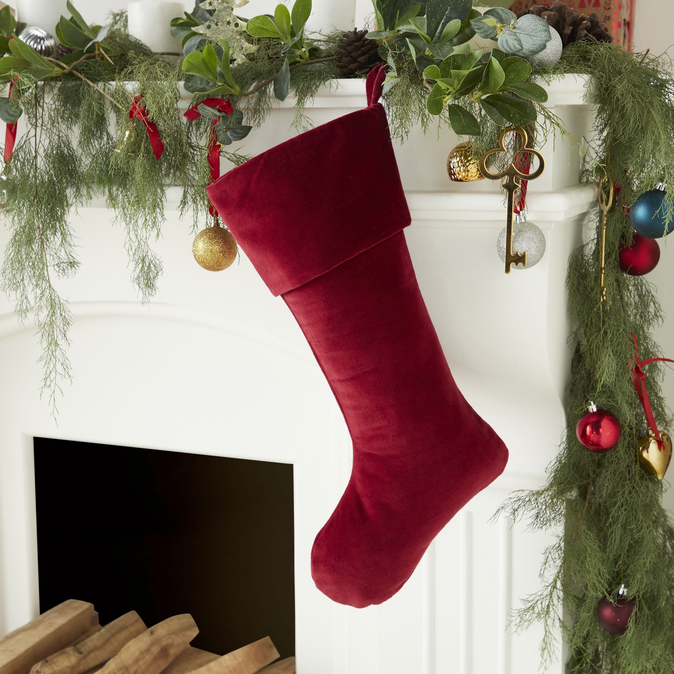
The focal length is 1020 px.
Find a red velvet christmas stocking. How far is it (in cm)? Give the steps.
Location: (362, 344)
Edge pixels: (313, 129), (414, 566)
Size in pixels = √((414 − 313)² + (566 − 129)²) = 449 px
Actual size ≈ 45.4 cm
Distance from the camera = focal length × actual size ÷ size in pixels = 1020 × 45.4 ÷ 449 = 103.1 cm
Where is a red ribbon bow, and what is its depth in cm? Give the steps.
Location: (212, 136)
Edge pixels: (210, 98), (214, 216)
Size in pixels = √((214 − 210)² + (216 − 98)²) = 118 px
Actual size ≈ 12.4 cm
Distance from the camera = focal length × actual size ÷ size in pixels = 1020 × 12.4 ÷ 118 = 107.2 cm
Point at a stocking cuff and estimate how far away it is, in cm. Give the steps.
Location: (315, 197)
Edge pixels: (245, 251), (390, 140)
Size in pixels = √((390 − 245)² + (251 − 140)²) = 183 px
Actual size ≈ 17.8 cm
Distance from the camera = focal length × actual size ÷ size in pixels = 1020 × 17.8 ÷ 183 = 99.2 cm
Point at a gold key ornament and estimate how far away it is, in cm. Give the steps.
Location: (512, 187)
Edge pixels: (508, 273), (512, 124)
Size in pixels = √((512 − 508)² + (273 − 124)²) = 149 px
Actual size ≈ 15.1 cm
Distance from the camera = focal length × actual size ÷ size in pixels = 1020 × 15.1 ÷ 149 = 103.4 cm
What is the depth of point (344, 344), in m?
1.023
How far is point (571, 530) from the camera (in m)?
1.135
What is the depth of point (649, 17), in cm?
127.6
